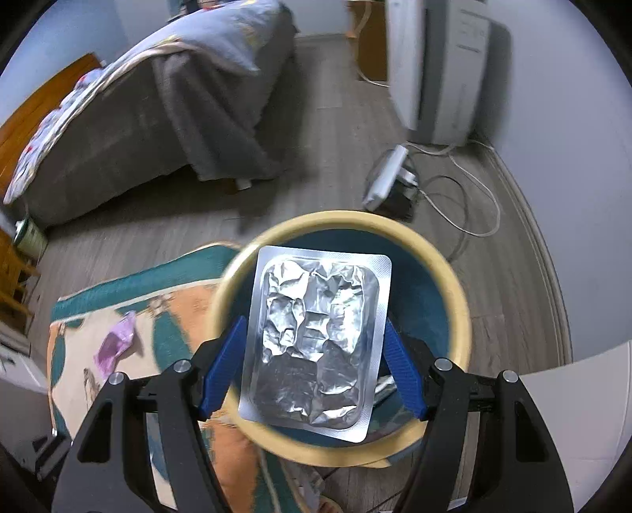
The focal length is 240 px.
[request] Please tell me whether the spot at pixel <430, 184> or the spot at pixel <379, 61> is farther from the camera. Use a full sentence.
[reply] Looking at the spot at pixel <430, 184> and the spot at pixel <379, 61>, the one further back is the spot at pixel <379, 61>.
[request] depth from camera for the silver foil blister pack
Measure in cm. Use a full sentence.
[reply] The silver foil blister pack sits 11.0 centimetres from the camera.
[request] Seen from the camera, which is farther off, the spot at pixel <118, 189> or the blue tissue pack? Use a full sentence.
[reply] I'd need a view that shows the blue tissue pack, and this one doesn't.
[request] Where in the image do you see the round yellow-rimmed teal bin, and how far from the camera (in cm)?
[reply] <460, 312>, 19.7 centimetres
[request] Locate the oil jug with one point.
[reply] I can't answer that: there isn't an oil jug in the photo.
